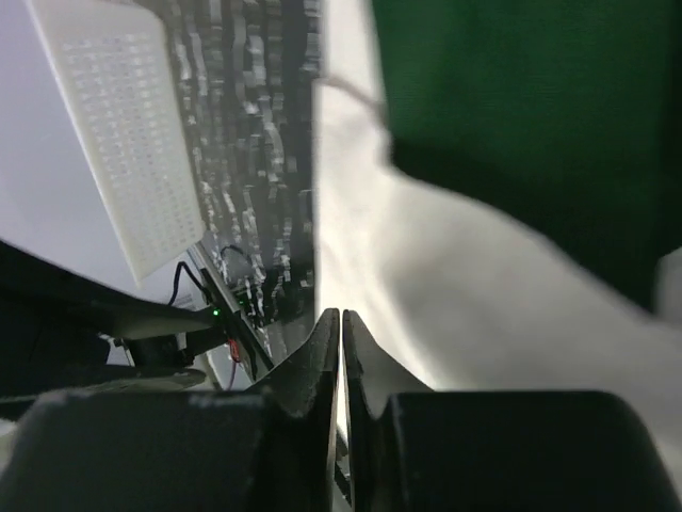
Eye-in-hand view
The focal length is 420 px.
* **depth to the point at (378,434):** 0.043 meters
* **depth to the point at (639,336):** 0.117 meters
* **depth to the point at (432,177):** 0.157 meters
* **depth to the point at (659,331):** 0.111 meters
* **depth to the point at (252,280):** 0.455 meters
* **depth to the point at (665,107):** 0.090 meters
* **the point at (209,18) → the point at (378,434) length:** 0.346 meters
